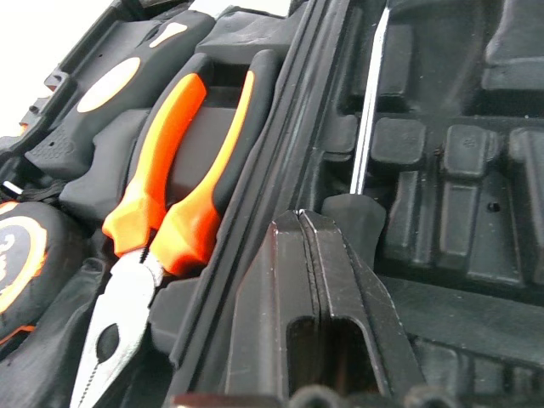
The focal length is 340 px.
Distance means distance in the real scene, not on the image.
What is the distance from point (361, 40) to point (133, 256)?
0.13 m

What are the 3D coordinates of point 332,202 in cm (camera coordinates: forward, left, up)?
(11.2, -2.1, 0.1)

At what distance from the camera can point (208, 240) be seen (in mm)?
115

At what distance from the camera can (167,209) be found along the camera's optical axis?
130mm

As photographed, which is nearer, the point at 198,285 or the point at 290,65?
the point at 198,285

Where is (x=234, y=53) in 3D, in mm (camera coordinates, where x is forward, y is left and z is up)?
(162, 17, 74)

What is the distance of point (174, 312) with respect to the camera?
103 mm

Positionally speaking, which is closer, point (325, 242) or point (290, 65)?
point (325, 242)

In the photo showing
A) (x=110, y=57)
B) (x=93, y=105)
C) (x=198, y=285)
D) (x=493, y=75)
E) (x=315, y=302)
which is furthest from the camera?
(x=110, y=57)

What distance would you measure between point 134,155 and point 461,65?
0.449 feet

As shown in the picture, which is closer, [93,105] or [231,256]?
[231,256]

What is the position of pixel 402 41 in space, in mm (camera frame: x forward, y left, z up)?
(145, -57, 71)

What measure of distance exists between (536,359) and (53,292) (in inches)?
6.10

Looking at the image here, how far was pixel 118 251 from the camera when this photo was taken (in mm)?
120

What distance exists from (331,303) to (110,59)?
0.19 m

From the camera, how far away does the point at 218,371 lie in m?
0.09

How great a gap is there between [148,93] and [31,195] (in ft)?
0.23

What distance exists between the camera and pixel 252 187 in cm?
11.4

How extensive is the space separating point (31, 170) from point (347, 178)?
0.488 ft

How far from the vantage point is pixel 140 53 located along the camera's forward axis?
175 mm

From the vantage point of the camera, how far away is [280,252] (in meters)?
0.07

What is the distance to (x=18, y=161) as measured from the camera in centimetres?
16.5

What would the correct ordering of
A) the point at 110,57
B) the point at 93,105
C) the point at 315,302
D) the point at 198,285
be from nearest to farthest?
the point at 315,302
the point at 198,285
the point at 93,105
the point at 110,57
